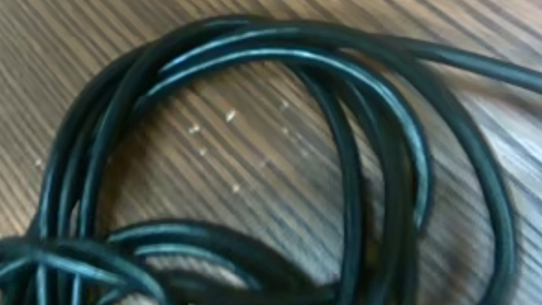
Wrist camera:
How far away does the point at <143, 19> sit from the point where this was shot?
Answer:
17.6 centimetres.
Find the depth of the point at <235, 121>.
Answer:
16.4 centimetres.
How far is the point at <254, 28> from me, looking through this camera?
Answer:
15.6 centimetres.
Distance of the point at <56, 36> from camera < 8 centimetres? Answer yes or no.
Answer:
No.
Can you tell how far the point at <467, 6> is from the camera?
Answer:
15.6 centimetres.
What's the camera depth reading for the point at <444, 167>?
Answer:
15.0 centimetres.
